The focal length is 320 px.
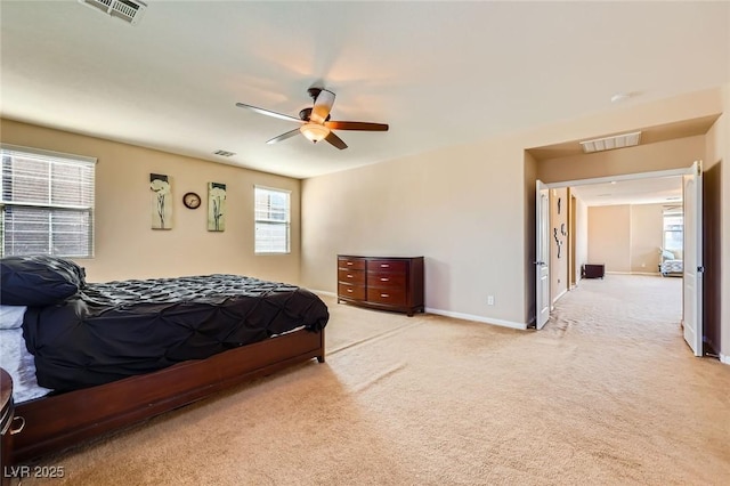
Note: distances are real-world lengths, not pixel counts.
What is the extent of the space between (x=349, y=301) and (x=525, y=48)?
436 centimetres

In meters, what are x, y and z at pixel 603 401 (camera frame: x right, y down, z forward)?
(1.71, 1.13, 2.27)

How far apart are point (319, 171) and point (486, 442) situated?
5.47 meters

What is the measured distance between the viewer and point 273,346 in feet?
8.54

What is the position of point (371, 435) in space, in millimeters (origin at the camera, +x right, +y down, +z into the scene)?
(37, 1142, 1882)

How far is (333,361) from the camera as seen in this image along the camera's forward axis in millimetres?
3031

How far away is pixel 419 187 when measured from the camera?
5.16m

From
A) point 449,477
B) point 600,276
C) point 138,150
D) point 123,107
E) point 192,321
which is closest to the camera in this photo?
point 449,477

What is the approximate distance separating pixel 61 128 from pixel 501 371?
18.9 feet

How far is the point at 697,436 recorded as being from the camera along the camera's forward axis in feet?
6.05

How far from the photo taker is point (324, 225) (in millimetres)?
6652

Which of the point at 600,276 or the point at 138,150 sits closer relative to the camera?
the point at 138,150

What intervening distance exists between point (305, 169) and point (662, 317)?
6.31 meters

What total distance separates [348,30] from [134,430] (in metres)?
2.88

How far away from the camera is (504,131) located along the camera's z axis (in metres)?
4.13

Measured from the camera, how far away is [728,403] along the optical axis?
2.21 m

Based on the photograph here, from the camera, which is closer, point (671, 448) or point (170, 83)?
point (671, 448)

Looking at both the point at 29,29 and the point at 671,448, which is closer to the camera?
the point at 671,448

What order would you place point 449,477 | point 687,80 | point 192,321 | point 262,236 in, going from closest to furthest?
point 449,477, point 192,321, point 687,80, point 262,236

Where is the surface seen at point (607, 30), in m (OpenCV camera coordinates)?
(1.65, -1.45, 2.15)

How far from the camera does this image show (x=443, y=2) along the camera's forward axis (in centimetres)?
189

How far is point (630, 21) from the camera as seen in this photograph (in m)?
2.06

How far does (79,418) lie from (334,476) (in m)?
1.42
